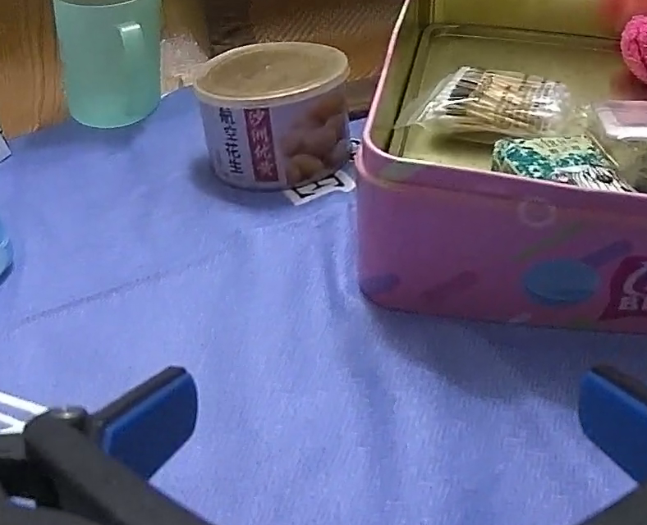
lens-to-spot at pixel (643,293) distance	8.3 inches.
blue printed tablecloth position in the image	(234,291)
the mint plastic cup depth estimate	14.6 inches.
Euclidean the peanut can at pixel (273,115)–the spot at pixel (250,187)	1.8 inches.
